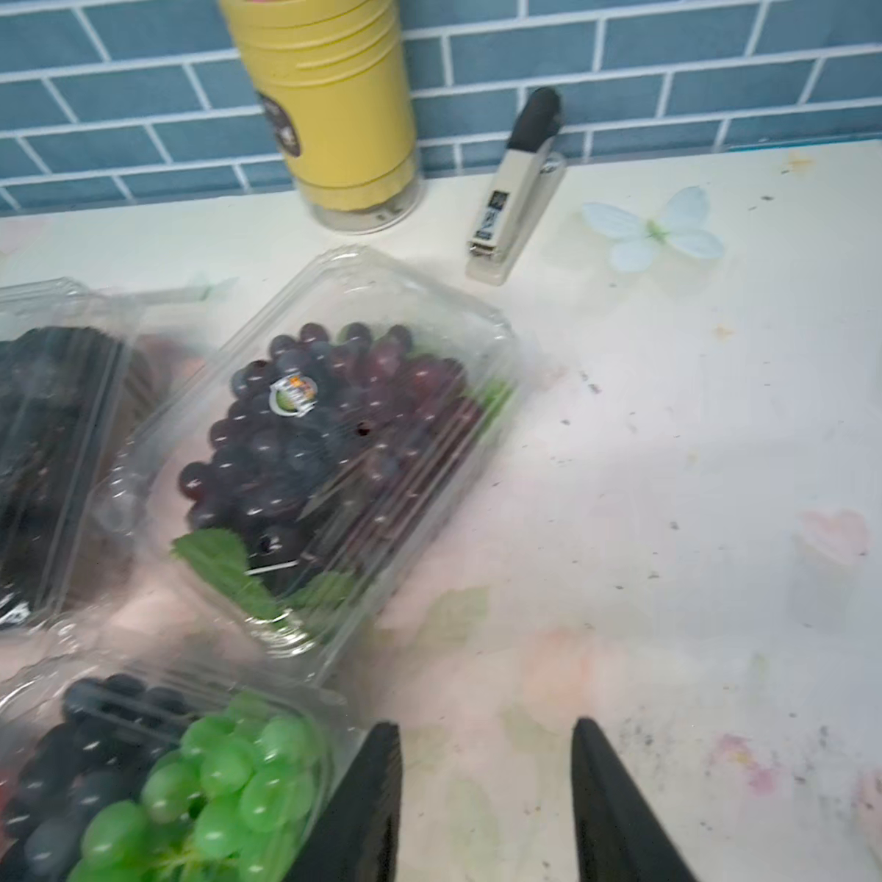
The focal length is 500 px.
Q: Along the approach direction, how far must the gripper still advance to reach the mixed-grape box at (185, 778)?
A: Approx. 55 mm.
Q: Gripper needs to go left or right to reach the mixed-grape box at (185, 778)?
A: left
